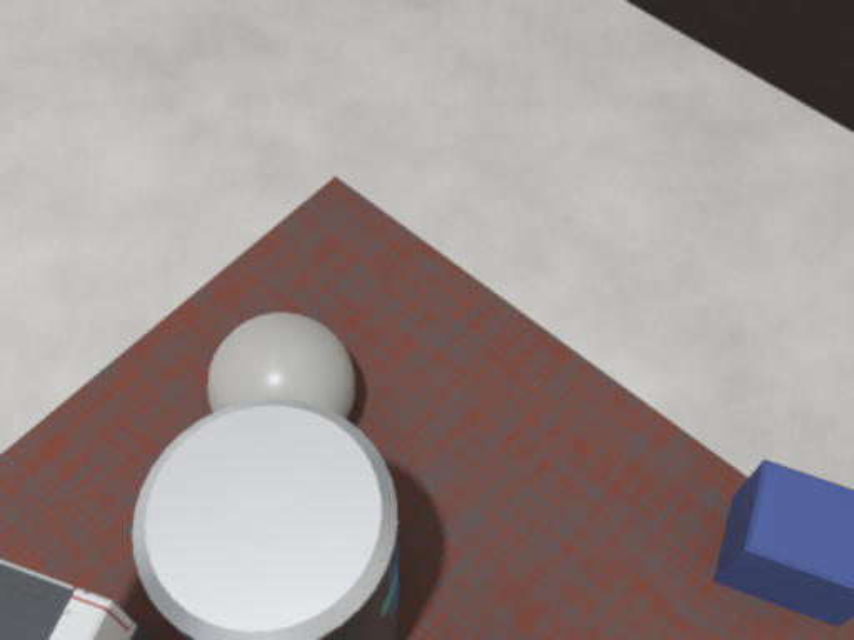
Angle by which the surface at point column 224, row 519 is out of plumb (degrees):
90 degrees
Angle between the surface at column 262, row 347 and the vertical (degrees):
81 degrees
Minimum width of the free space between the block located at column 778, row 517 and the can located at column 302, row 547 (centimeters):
11.5 centimeters
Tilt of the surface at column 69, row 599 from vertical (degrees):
89 degrees
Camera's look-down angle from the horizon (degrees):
59 degrees
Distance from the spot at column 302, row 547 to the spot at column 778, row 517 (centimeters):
17.5 centimeters
